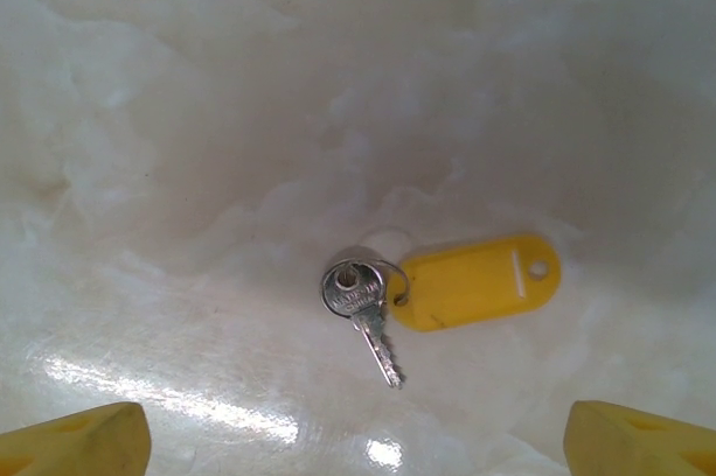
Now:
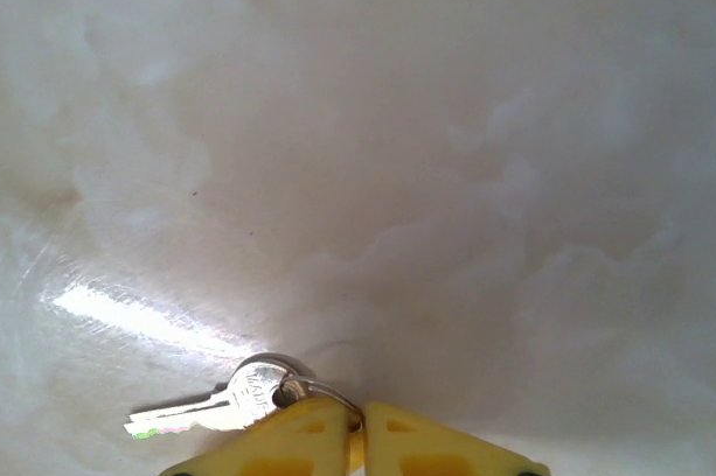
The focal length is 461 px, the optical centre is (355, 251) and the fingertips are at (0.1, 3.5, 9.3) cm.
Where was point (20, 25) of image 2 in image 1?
[30, 75]
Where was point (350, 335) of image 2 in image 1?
[261, 265]
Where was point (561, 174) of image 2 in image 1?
[381, 139]
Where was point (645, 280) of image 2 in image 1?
[450, 206]
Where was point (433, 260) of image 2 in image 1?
[309, 205]
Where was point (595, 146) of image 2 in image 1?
[399, 120]
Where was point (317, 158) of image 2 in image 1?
[225, 144]
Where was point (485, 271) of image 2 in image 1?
[344, 209]
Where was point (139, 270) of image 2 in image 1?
[111, 232]
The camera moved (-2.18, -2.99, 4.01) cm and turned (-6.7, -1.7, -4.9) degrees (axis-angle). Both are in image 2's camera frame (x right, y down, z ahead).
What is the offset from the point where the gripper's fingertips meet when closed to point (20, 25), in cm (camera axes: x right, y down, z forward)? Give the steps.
In image 1: (30, 75)
Lens distortion: small
With the camera's turn undone = (30, 75) rotated by (6.7, 1.7, 4.9) degrees = (51, -14)
Disparity in y = -14 − 25 = -39 px
Pixels from centre = -14 − 251 = -265 px
Depth = (focal length × move down − pixels from centre × move ahead) ÷ disparity = (461 × (-2.99) − (-265) × 4.01) ÷ (-39) = (-1378.39 − (-1062.65)) ÷ (-39) = -315.74 ÷ (-39) = 8.1 cm
Right of the camera = (x − centre x) × depth ÷ focal length = (20 − 355) × 8.1 ÷ 461 = -5.9 cm
Down from the camera = (y − centre y) × depth ÷ focal length = (25 − 251) × 8.1 ÷ 461 = -4.0 cm
From the fingertips = (right, down, depth) − fingertips = (-5.9, -4.0, 8.1) − (0.1, 3.5, 9.3) = (-6.0, -7.5, -1.2) cm
Between the fingers? no
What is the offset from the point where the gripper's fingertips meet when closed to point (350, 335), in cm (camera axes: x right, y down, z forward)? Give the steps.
In image 1: (261, 265)
Lens distortion: small
With the camera's turn undone = (261, 265) rotated by (6.7, 1.7, 4.9) degrees = (276, 204)
Disparity in y = 204 − 335 = -131 px
Pixels from centre = 204 − 251 = -47 px
Depth = (focal length × move down − pixels from centre × move ahead) ÷ disparity = (461 × (-2.99) − (-47) × 4.01) ÷ (-131) = (-1378.39 − (-188.47)) ÷ (-131) = -1189.92 ÷ (-131) = 9.1 cm
Right of the camera = (x − centre x) × depth ÷ focal length = (350 − 355) × 9.1 ÷ 461 = -0.1 cm
Down from the camera = (y − centre y) × depth ÷ focal length = (335 − 251) × 9.1 ÷ 461 = 1.7 cm
From the fingertips = (right, down, depth) − fingertips = (-0.1, 1.7, 9.1) − (0.1, 3.5, 9.3) = (-0.2, -1.8, -0.2) cm
Between the fingers? maybe
